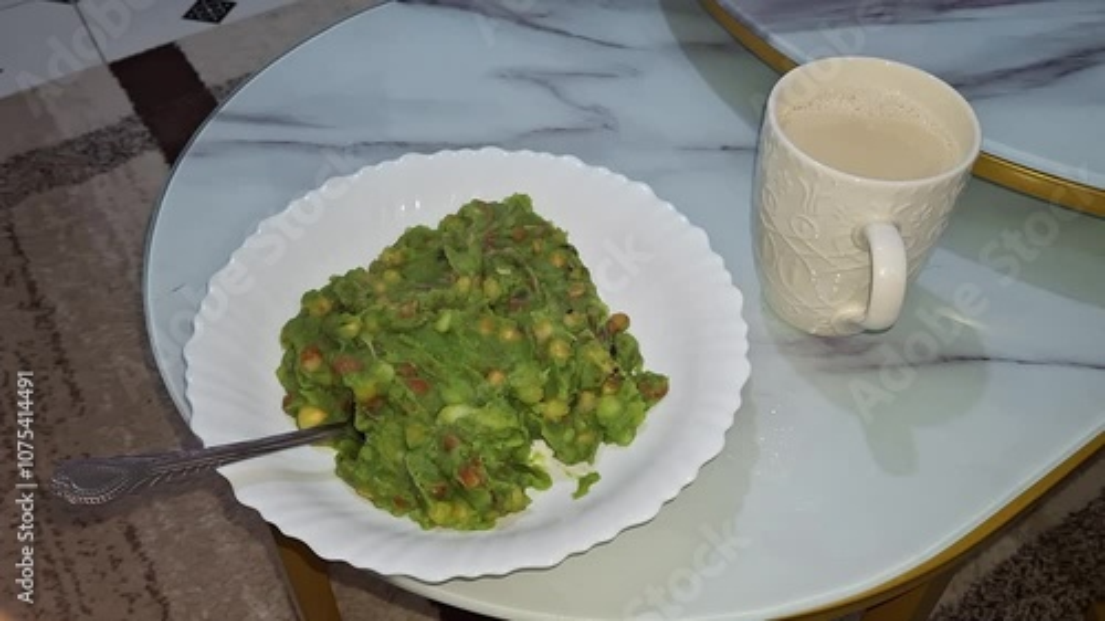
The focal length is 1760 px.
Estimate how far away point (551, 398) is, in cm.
74.3
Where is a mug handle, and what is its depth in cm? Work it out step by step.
Position in the image: (885, 277)
Opposite edges: (882, 328), (887, 224)
Apparent size = √((887 − 882)² + (328 − 224)²) = 104 px
True size ≈ 4.4 cm
Distance = focal length × true size ÷ apparent size = 1760 × 4.4 ÷ 104 = 74.5 cm
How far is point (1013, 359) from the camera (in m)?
0.826
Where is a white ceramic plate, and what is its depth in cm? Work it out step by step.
Position in the image: (374, 219)
Opposite edges: (188, 379), (745, 330)
Apparent size = √((745 − 188)² + (379 − 330)²) = 559 px
True size ≈ 24.9 cm
Distance = focal length × true size ÷ apparent size = 1760 × 24.9 ÷ 559 = 78.4 cm
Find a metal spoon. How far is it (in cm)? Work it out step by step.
Position in the image: (169, 465)
Opposite edges: (51, 489), (352, 427)
Apparent size = √((352 − 51)² + (489 − 427)²) = 307 px
True size ≈ 12.9 cm
Distance = focal length × true size ÷ apparent size = 1760 × 12.9 ÷ 307 = 74.0 cm
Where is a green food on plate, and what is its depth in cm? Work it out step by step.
Position in the image: (467, 367)
Opposite edges: (286, 390), (635, 345)
Apparent size = √((635 − 286)² + (390 − 345)²) = 352 px
True size ≈ 15.0 cm
Distance = focal length × true size ÷ apparent size = 1760 × 15.0 ÷ 352 = 75.0 cm
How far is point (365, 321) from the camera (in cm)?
75.2
